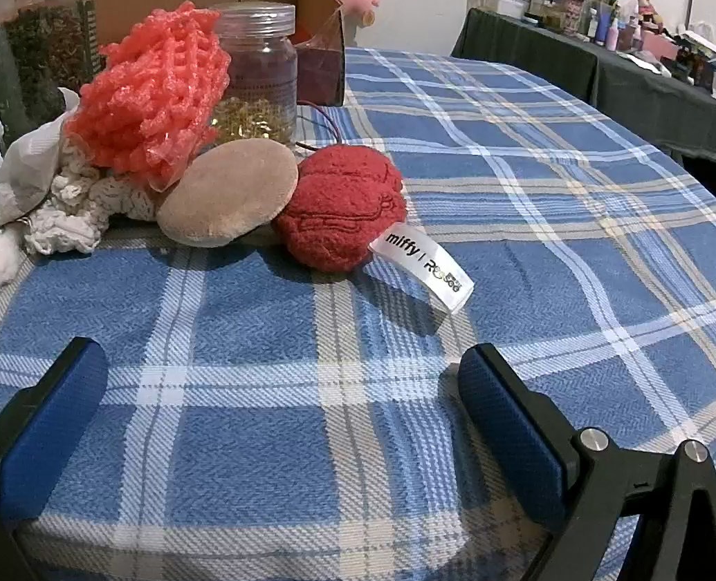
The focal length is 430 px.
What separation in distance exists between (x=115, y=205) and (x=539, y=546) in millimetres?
170

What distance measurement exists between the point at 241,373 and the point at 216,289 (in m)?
0.04

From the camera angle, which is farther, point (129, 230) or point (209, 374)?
point (129, 230)

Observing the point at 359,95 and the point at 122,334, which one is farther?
the point at 359,95

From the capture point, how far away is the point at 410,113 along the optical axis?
27.9cm

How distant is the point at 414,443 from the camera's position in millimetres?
100

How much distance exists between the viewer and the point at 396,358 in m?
0.12

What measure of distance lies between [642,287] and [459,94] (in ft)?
0.83

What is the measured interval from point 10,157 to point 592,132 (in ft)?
1.25

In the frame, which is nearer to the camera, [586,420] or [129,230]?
[586,420]

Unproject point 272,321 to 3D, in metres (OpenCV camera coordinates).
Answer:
(-0.025, 0.009, 0.123)

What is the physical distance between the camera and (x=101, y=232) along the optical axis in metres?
0.14

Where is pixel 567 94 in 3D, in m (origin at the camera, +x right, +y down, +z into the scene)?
(0.224, -0.186, 0.367)

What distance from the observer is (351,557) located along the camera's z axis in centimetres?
7.6

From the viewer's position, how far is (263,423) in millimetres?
98

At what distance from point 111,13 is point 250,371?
0.51m

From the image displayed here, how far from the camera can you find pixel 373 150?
0.16 meters

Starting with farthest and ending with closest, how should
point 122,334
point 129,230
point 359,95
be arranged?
point 359,95, point 129,230, point 122,334

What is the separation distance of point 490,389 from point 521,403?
0.01 metres

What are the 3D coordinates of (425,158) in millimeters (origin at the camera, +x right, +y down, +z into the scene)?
(38, -70, 223)

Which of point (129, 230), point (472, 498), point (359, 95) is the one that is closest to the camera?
point (472, 498)

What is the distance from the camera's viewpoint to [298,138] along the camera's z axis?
0.23 m

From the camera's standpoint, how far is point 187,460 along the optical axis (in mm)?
87
